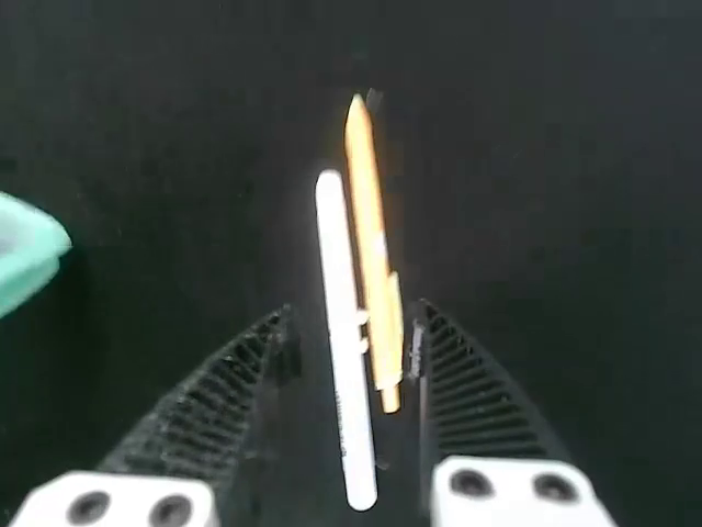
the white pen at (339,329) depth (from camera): 0.214 m
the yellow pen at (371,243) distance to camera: 0.224 m
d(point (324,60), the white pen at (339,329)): 0.130 m
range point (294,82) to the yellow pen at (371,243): 0.086 m
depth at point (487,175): 0.239 m
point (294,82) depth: 0.236 m
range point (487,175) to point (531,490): 0.184 m
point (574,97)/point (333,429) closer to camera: Point (333,429)
